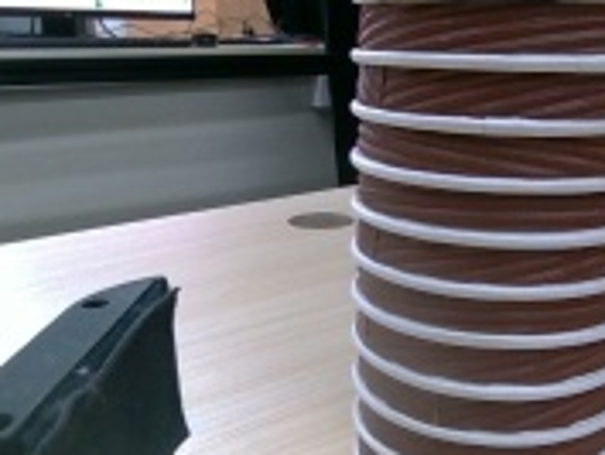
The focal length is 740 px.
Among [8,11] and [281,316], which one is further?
[8,11]

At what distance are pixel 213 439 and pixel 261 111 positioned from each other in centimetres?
141.9

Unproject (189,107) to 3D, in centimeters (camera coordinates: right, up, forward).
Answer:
(-22.3, 24.1, 155.2)

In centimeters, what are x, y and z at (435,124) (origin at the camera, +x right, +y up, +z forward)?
(3.3, 2.5, 17.8)

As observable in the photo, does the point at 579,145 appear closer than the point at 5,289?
Yes

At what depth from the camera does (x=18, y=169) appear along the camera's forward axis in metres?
1.416

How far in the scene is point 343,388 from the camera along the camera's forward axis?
0.291m

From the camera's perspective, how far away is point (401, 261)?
7.75 inches

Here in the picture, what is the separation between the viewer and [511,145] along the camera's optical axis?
17.5 cm

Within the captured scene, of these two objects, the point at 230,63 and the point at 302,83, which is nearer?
the point at 230,63

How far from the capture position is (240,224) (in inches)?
21.60

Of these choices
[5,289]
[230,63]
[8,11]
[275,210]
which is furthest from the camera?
[8,11]

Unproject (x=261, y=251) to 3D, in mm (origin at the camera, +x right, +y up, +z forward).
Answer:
(-25, -16, 478)

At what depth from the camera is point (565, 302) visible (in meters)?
0.184

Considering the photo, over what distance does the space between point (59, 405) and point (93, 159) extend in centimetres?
145.9

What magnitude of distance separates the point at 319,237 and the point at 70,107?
105.8cm

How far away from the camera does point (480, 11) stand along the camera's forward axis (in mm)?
170

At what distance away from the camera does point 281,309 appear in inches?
14.89

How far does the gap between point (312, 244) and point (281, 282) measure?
3.05 inches

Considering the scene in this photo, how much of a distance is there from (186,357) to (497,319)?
177 millimetres

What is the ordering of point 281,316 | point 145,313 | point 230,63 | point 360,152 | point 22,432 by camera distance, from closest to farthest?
point 22,432, point 145,313, point 360,152, point 281,316, point 230,63

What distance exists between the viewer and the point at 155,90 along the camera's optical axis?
4.956 feet

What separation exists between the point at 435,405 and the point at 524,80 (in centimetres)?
8.9
